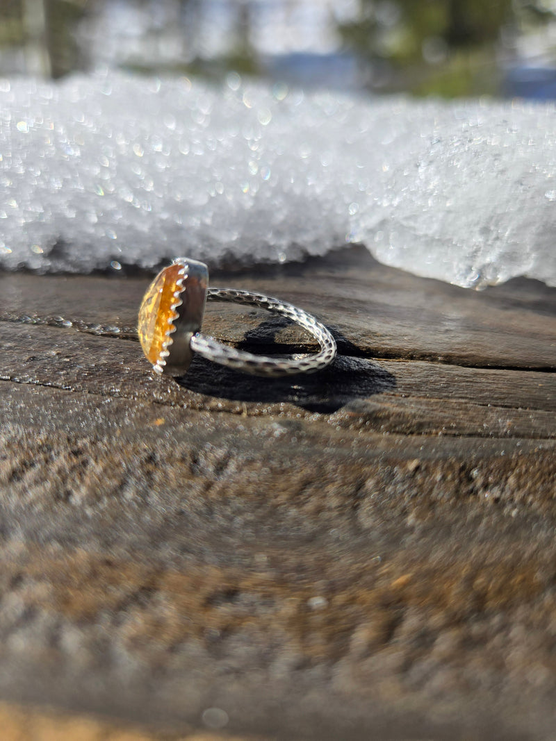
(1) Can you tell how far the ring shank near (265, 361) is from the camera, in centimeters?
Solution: 9.9
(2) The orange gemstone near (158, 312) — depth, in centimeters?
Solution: 10.6
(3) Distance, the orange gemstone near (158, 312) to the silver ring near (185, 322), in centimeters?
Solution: 0.4
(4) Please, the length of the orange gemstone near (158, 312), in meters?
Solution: 0.013
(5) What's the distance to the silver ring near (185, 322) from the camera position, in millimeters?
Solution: 105
